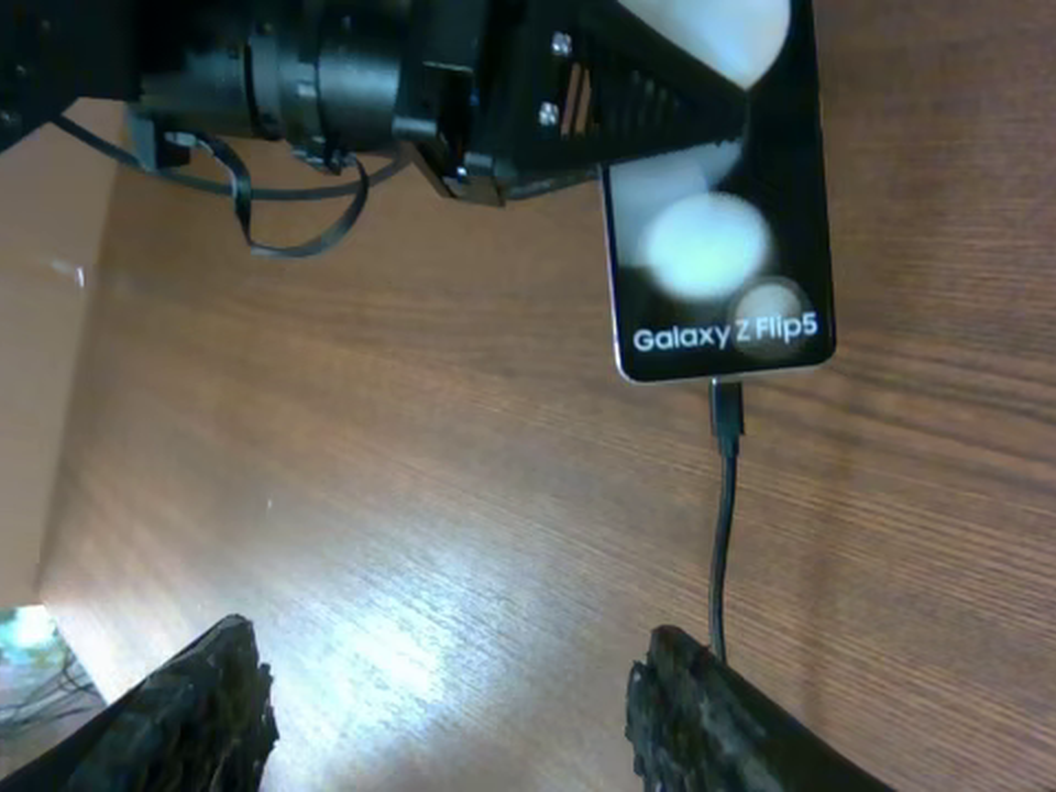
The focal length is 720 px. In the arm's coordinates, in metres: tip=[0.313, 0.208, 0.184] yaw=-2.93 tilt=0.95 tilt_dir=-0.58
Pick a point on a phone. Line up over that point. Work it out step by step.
Phone: pixel (713, 207)
Spot straight below the gripper: (876, 584)
Error right in the picture ≈ -0.024 m
Error up in the picture ≈ 0.122 m
Picture right, in the arm's axes = (cos(yaw), sin(yaw)) = (cos(-2.93), sin(-2.93)) = (-0.978, -0.210)
Picture up, in the arm's axes = (-sin(yaw), cos(yaw)) = (0.210, -0.978)
Move = error right × picture right + error up × picture up = -0.024 × (-0.978, -0.210) + 0.122 × (0.210, -0.978) = (0.049, -0.114) m
New position = tip + move = (0.313, 0.208) + (0.049, -0.114) = (0.362, 0.094) m
Distance to move = √(0.049² + (-0.114)²) = 0.124 m
Lined up to begin with (within 0.02 m)? 0.124 ≥ 0.02, so no
